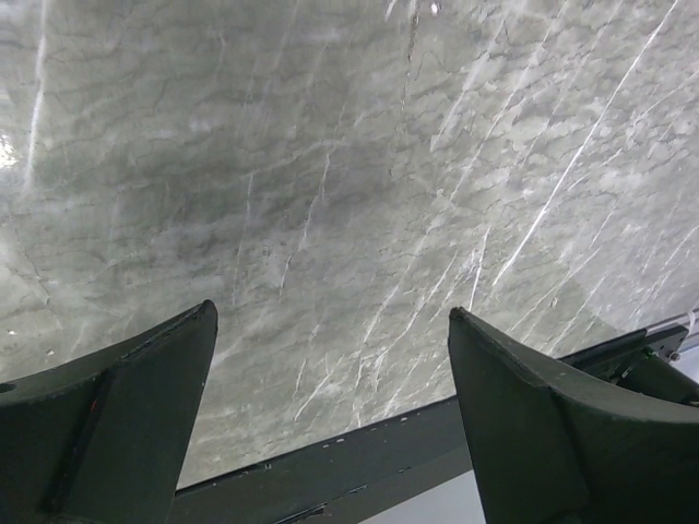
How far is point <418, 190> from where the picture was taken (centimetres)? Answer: Roughly 21.5 centimetres.
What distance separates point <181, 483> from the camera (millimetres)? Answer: Roughly 245 millimetres.
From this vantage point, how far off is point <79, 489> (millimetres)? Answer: Roughly 76 millimetres.
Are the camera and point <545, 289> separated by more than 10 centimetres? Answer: Yes.
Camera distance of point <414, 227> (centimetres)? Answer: Roughly 22.7 centimetres.
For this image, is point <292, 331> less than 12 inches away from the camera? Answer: Yes.
